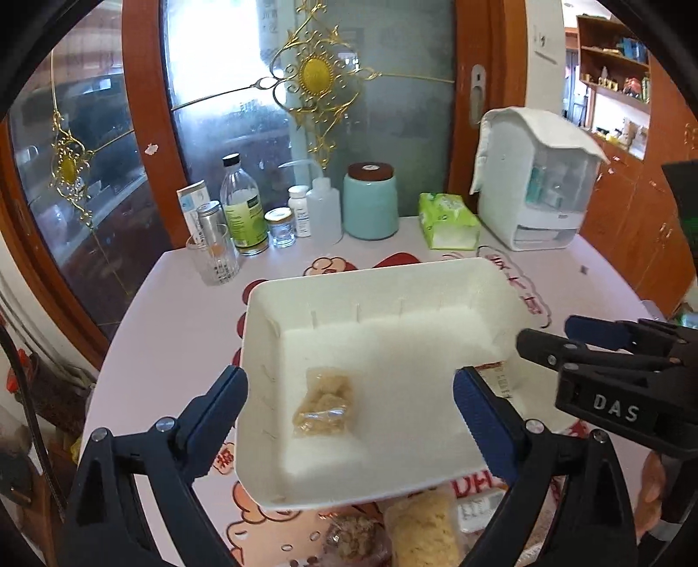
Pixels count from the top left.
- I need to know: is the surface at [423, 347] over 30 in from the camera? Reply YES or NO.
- NO
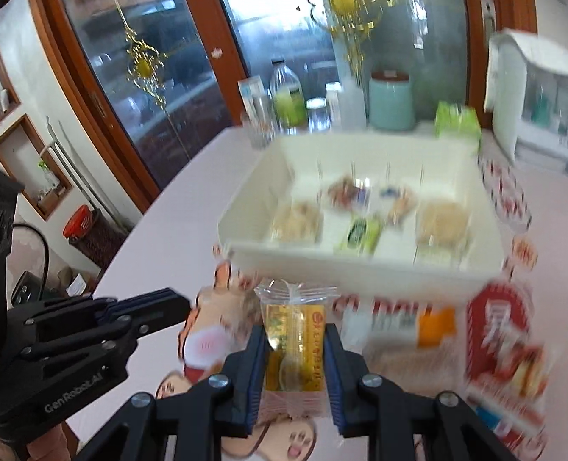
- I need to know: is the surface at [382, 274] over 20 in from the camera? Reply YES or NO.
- NO
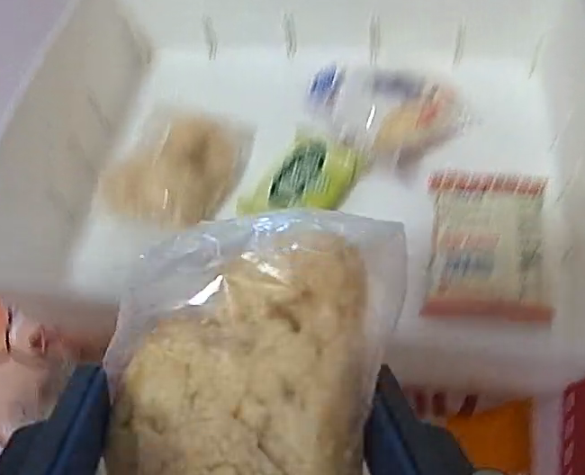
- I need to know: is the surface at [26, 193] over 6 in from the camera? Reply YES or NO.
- YES
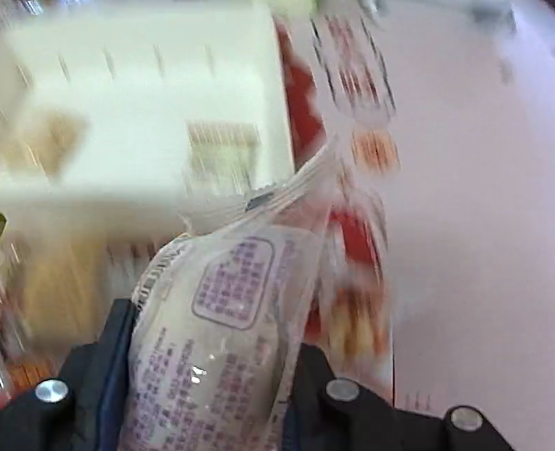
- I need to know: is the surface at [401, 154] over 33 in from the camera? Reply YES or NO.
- NO
